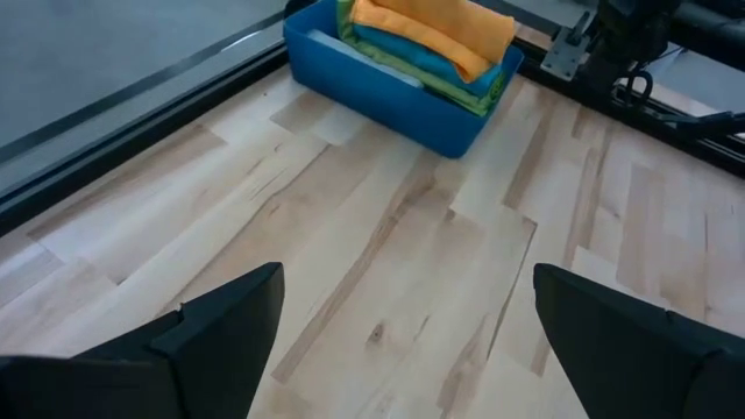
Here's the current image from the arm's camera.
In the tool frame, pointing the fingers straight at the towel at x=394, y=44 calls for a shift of 0.9cm right and 8.9cm up.
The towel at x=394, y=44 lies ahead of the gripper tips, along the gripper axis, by 36.1cm.
